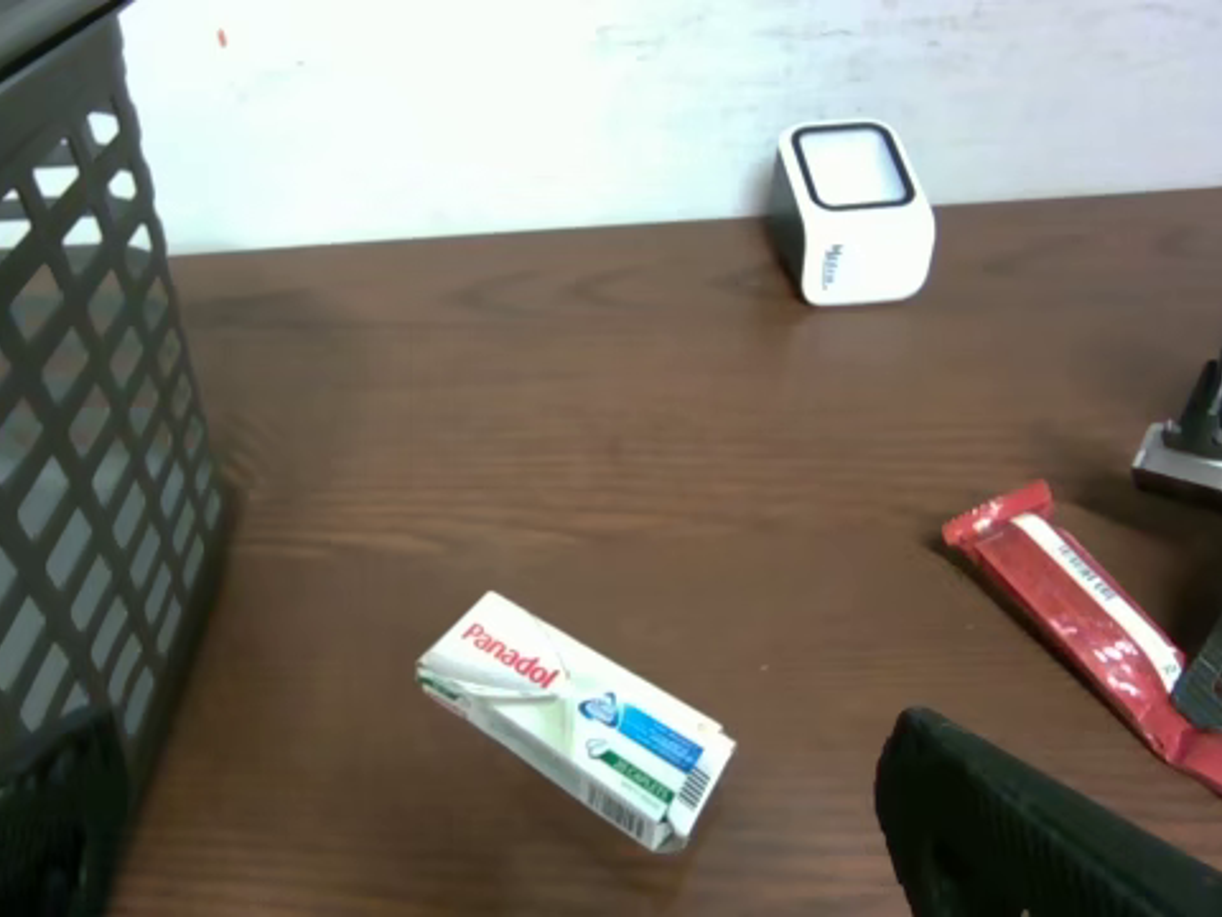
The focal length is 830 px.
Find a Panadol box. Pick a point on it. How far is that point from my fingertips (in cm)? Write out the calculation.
Where the fingertips would meet: pixel (496, 752), depth ~ 9.5 cm
Panadol box: pixel (604, 734), depth ~ 32.8 cm
Forward = object depth - fingertip depth = 32.8 - 9.5 = 23.3 cm
Right of the fingertips ~ 4.1 cm
Down from the fingertips ~ 7.5 cm
Straight-line distance = sqrt(forward**2 + right**2 + down**2) = sqrt(23.3**2 + 4.1**2 + 7.5**2) = 24.8 cm
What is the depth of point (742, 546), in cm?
42.7
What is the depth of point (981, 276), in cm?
59.8
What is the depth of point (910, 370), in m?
0.525
